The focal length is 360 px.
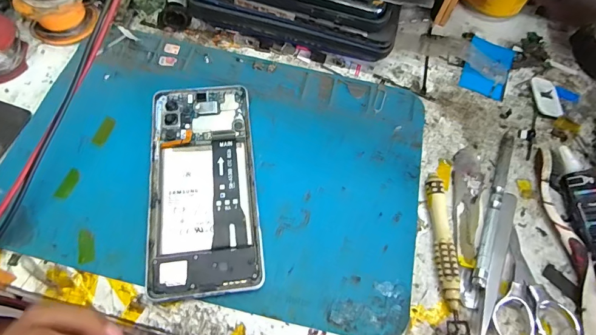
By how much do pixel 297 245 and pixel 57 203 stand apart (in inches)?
6.67

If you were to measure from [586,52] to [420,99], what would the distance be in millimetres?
173

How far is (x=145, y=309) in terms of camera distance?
22.7cm

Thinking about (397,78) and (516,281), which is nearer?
(516,281)

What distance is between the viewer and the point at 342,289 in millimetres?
238

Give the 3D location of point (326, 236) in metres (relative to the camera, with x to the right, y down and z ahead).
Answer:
(0.020, 0.049, 0.254)

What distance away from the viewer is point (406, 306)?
0.236m

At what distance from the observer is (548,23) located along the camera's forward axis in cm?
35.6

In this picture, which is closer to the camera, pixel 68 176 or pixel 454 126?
pixel 68 176

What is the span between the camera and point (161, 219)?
0.798 feet

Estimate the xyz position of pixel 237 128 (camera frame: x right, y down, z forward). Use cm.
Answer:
(-4.6, -3.0, 27.7)

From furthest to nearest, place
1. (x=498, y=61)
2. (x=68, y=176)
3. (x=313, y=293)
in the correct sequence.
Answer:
(x=498, y=61) → (x=68, y=176) → (x=313, y=293)

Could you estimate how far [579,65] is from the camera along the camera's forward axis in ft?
1.095

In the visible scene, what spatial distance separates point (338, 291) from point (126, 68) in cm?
24.5

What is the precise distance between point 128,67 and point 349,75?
18.7cm

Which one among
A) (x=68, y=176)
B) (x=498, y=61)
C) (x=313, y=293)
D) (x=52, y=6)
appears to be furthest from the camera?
(x=498, y=61)

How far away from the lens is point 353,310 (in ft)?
0.762

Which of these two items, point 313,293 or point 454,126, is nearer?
point 313,293

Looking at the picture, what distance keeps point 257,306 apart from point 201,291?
3.7 cm

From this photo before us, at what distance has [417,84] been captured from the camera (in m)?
0.315

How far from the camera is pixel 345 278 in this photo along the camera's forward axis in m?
0.242

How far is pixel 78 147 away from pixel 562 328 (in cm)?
36.0

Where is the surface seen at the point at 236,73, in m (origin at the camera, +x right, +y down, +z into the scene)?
(-0.052, -0.080, 0.308)
